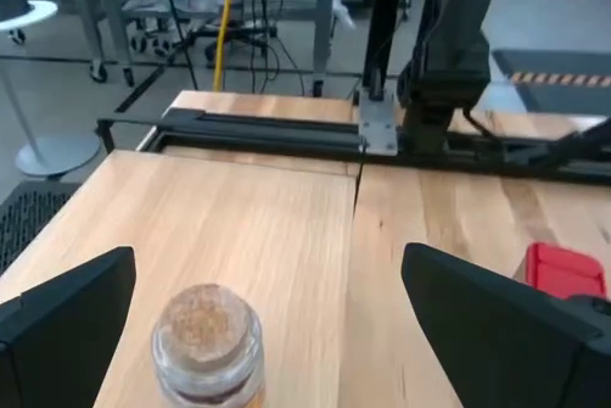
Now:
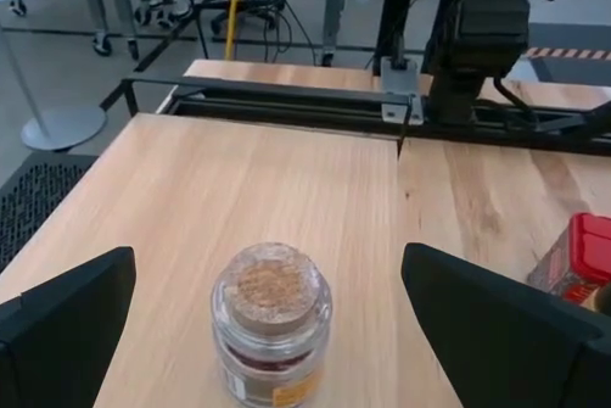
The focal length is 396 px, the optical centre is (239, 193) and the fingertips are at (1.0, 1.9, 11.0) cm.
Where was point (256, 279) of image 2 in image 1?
[190, 318]
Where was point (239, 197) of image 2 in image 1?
[202, 232]
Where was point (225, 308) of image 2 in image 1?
[162, 346]
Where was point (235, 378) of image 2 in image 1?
out of view
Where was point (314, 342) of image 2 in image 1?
[242, 378]
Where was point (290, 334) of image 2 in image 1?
[218, 370]
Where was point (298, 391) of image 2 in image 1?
out of view
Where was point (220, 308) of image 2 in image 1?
[159, 346]
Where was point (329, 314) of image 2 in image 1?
[258, 351]
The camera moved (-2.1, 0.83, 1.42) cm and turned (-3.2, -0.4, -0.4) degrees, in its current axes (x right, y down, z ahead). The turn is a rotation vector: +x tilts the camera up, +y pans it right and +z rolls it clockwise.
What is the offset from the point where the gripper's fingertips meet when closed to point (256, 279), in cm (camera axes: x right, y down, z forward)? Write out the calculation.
Match in image 1: (190, 318)
Lens distortion: small
Corrected for the turn = (190, 318) rotated by (3.2, 0.4, 0.4) degrees = (193, 294)
Shift in x = 193 − 256 = -63 px
Pixels from centre = 193 − 239 = -46 px
Depth = (focal length × move right − pixels from centre × move ahead) ÷ shift = (396 × (-2.1) − (-46) × 1.42) ÷ (-63) = (-831.6 − (-65.32)) ÷ (-63) = -766.28 ÷ (-63) = 12.2 cm
Right of the camera = (x − centre x) × depth ÷ focal length = (256 − 239) × 12.2 ÷ 396 = 0.5 cm
Down from the camera = (y − centre y) × depth ÷ focal length = (279 − 193) × 12.2 ÷ 396 = 2.6 cm
Offset = (right, down, depth) − fingertips = (0.5, 2.6, 12.2) − (1.0, 1.9, 11.0) = (-0.5, 0.7, 1.2) cm
Between the fingers? maybe
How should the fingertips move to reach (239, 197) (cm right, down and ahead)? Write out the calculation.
Match in image 1: (202, 232)
Lens distortion: small
Corrected for the turn = (202, 232) rotated by (3.2, 0.4, 0.4) degrees = (205, 210)
Shift in x = 205 − 239 = -34 px
Pixels from centre = 205 − 239 = -34 px
Depth = (focal length × move right − pixels from centre × move ahead) ÷ shift = (396 × (-2.1) − (-34) × 1.42) ÷ (-34) = (-831.6 − (-48.28)) ÷ (-34) = -783.32 ÷ (-34) = 23.0 cm
Right of the camera = (x − centre x) × depth ÷ focal length = (239 − 239) × 23.0 ÷ 396 = 0.0 cm
Down from the camera = (y − centre y) × depth ÷ focal length = (197 − 193) × 23.0 ÷ 396 = 0.2 cm
Offset = (right, down, depth) − fingertips = (0.0, 0.2, 23.0) − (1.0, 1.9, 11.0) = (-1.0, -1.7, 12.0) cm
Between the fingers? no
